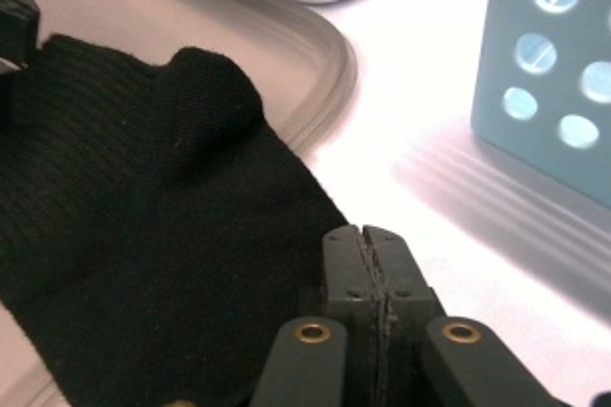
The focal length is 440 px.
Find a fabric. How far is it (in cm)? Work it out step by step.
Location: (135, 211)
Edge pixels: (19, 321), (265, 122)
Size in the image = sqrt((265 - 19)**2 + (321 - 122)**2) = 316 px
True size ~ 8.1 cm
Depth = focal length * true size / size in the image = 440 * 8.1 / 316 = 11.3 cm
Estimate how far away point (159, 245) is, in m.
0.106
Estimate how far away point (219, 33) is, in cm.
16.9
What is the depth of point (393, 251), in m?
0.087
